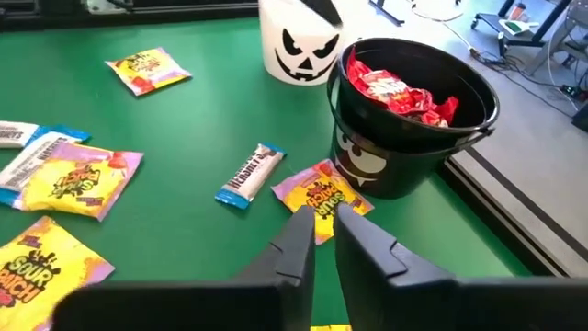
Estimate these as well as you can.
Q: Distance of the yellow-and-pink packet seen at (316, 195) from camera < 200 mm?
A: No
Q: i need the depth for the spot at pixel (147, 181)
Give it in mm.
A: 291 mm
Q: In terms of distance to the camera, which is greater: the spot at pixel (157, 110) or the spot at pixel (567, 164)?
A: The spot at pixel (567, 164)
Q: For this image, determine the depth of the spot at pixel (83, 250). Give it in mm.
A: 234 mm
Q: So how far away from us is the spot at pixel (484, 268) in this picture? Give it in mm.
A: 284 mm
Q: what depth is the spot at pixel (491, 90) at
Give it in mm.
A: 280 mm
